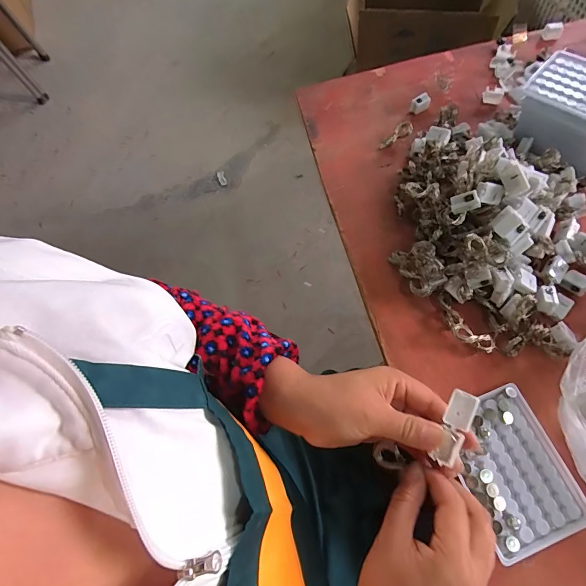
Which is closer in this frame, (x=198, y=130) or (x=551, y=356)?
(x=551, y=356)

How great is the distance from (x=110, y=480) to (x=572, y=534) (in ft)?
1.181

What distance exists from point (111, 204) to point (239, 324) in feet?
3.531

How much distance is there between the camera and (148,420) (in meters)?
0.236

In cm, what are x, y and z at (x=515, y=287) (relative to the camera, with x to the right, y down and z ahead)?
(23.2, -0.6, 36.1)

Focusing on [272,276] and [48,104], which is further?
[48,104]

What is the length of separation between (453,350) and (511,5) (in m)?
1.319

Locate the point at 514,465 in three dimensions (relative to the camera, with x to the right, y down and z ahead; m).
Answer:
(0.206, 0.160, 0.313)

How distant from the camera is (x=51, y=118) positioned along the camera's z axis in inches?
54.38

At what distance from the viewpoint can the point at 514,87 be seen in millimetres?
539

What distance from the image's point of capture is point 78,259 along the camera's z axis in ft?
0.916

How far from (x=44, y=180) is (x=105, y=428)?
1.428m

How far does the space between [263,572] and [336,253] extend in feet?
2.921

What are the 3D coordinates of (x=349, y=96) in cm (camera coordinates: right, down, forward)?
(9.1, -30.4, 57.5)

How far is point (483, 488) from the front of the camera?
0.305 meters

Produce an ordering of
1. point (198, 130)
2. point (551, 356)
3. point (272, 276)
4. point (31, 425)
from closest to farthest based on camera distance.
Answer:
point (31, 425) < point (551, 356) < point (272, 276) < point (198, 130)

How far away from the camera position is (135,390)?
23.1 cm

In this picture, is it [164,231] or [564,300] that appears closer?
[564,300]

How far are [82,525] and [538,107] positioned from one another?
58.9 centimetres

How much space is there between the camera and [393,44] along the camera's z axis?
106.2 cm

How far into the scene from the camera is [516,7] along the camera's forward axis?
1.111 meters

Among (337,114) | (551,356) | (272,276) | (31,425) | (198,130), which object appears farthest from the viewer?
(198,130)

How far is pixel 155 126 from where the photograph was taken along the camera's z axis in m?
1.369
